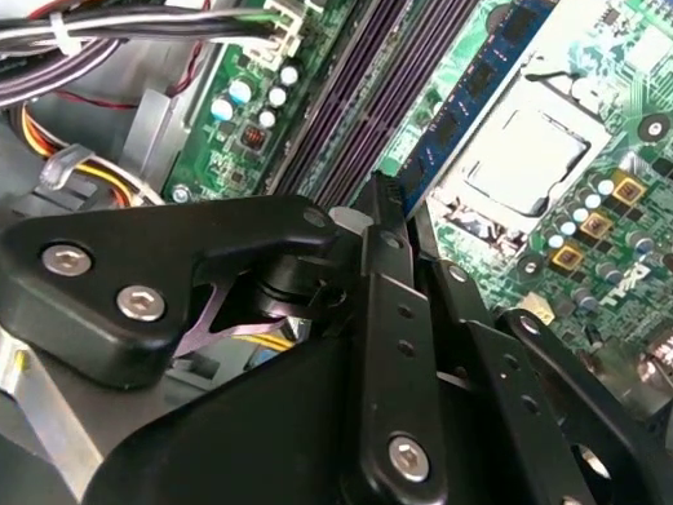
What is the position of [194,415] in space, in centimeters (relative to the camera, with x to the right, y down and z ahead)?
(-1.8, 2.0, 6.5)

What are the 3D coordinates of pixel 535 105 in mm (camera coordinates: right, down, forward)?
(73, -54, 185)

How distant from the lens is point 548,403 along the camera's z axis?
0.086 meters

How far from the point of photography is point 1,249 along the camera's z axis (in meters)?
0.070

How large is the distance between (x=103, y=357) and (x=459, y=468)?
2.05 inches

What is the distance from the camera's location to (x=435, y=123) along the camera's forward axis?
0.517ft

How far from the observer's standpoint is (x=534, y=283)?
0.761 ft

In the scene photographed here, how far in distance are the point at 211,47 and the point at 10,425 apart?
0.144m

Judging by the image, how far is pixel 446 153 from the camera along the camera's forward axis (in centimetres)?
14.5

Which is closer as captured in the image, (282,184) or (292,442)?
(292,442)

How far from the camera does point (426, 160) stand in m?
0.154

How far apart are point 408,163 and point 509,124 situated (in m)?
0.052

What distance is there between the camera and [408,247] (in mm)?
126

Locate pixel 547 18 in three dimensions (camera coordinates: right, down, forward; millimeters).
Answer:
(52, -58, 123)

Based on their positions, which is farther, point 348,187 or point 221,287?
point 348,187

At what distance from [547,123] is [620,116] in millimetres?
30

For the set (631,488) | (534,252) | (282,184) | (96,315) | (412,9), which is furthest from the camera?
(534,252)

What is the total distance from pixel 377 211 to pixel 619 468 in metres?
0.080

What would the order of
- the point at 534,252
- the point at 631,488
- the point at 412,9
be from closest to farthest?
the point at 631,488 < the point at 412,9 < the point at 534,252

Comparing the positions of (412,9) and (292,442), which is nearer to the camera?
(292,442)

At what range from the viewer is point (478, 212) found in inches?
8.17

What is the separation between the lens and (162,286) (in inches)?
3.02

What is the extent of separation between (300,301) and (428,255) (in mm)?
39
